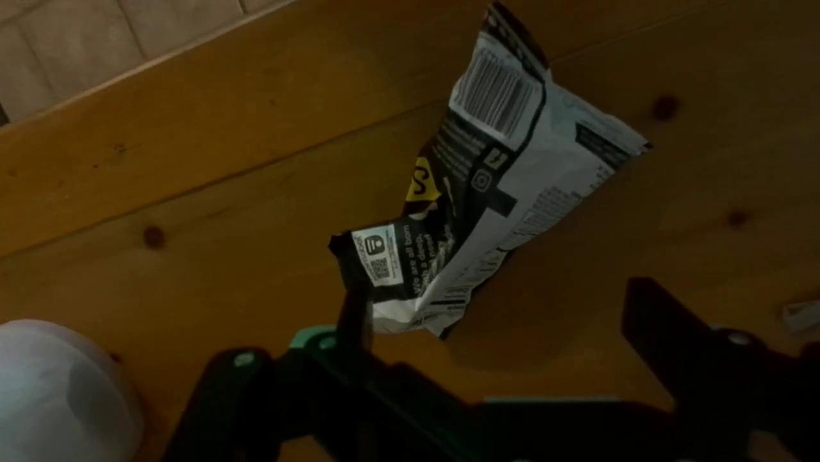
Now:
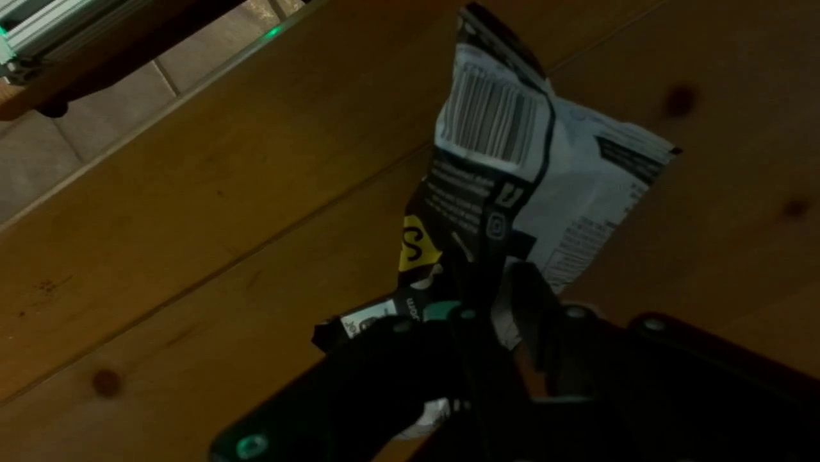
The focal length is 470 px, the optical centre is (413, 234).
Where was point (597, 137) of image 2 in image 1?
[577, 124]
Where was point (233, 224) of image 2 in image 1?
[278, 130]
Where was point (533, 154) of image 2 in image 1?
[520, 130]
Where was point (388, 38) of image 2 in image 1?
[435, 1]
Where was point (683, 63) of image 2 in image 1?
[675, 76]
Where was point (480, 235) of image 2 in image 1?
[467, 185]
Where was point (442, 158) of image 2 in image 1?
[451, 117]
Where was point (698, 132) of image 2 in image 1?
[673, 137]
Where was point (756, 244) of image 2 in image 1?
[696, 240]
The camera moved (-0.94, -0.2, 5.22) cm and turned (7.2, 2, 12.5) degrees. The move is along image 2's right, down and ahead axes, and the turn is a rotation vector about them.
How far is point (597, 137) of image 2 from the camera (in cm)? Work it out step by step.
Match in image 1: (577, 124)
Lens distortion: small
Without the rotation = (577, 124) rotated by (-7.2, -2, -12.5) degrees = (535, 156)
Disparity in x = 535 − 597 = -62 px
Pixels from centre = 535 − 413 = 122 px
Depth = (focal length × move right − pixels from centre × move ahead) / disparity = (470 × (-0.94) − 122 × 5.22) / (-62) = (-441.8 − 636.84) / (-62) = -1078.64 / (-62) = 17.4 cm
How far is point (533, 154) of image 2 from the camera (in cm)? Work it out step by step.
Match in image 1: (520, 130)
Lens distortion: small
Without the rotation = (520, 130) rotated by (-7.2, -2, -12.5) degrees = (483, 172)
Disparity in x = 483 − 533 = -50 px
Pixels from centre = 483 − 413 = 70 px
Depth = (focal length × move right − pixels from centre × move ahead) / disparity = (470 × (-0.94) − 70 × 5.22) / (-50) = (-441.8 − 365.4) / (-50) = -807.2 / (-50) = 16.1 cm
